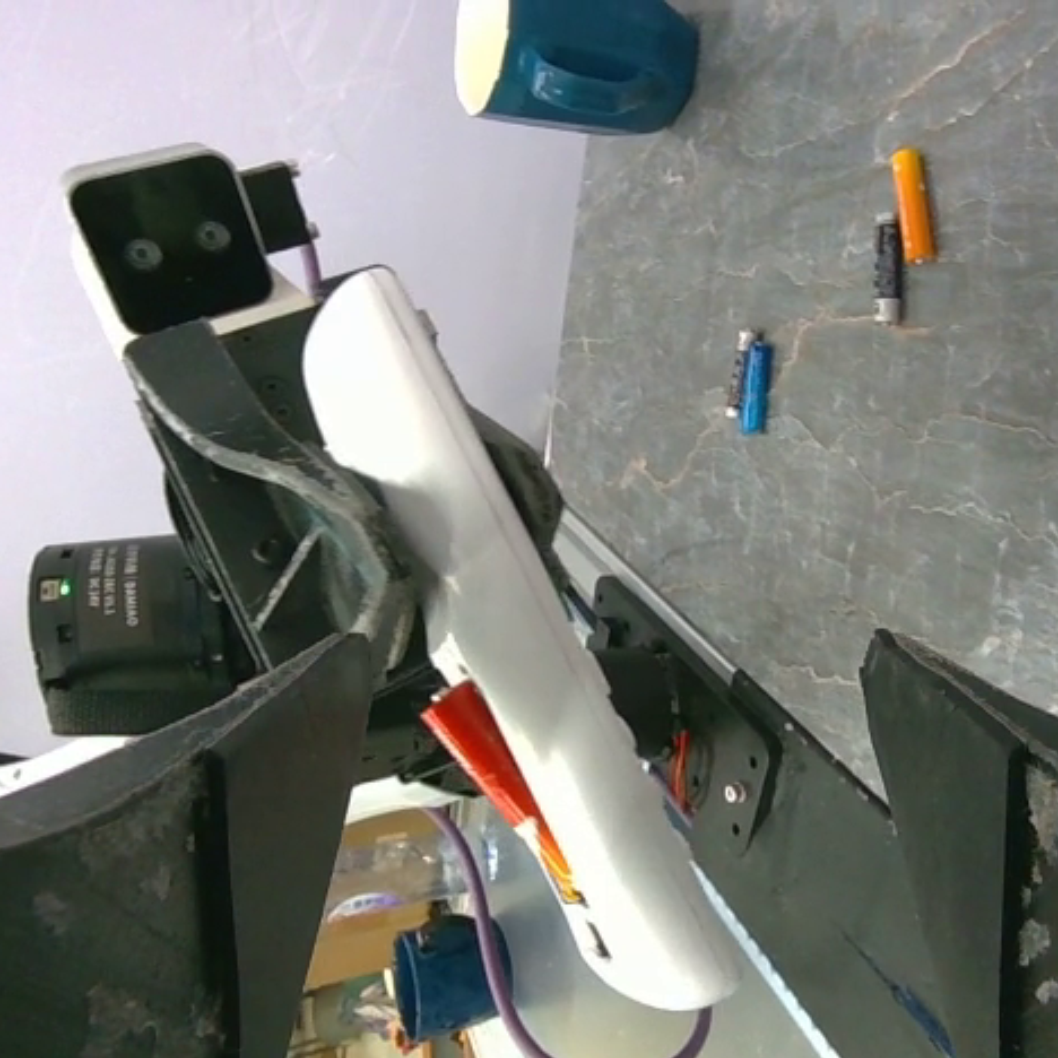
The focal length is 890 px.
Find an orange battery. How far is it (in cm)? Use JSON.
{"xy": [909, 179], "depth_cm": 32.7}
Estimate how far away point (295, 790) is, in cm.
11.4
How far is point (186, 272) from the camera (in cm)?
23.5
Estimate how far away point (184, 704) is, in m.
0.276
